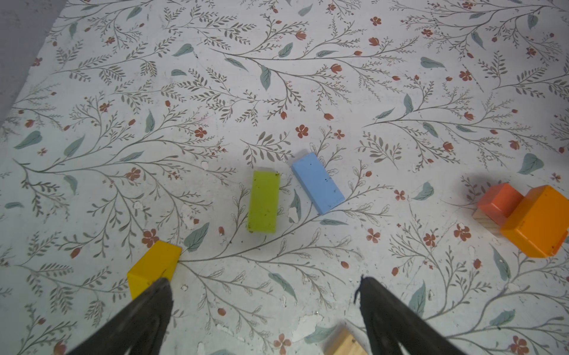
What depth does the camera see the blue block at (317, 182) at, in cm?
21.5 cm
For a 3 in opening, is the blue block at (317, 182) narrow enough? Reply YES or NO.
YES
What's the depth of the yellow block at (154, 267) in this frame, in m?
0.188 m
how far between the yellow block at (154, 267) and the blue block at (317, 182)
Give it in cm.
17.7 cm
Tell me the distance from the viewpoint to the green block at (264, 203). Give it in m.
0.210 m
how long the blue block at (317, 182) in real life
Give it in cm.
6.1 cm
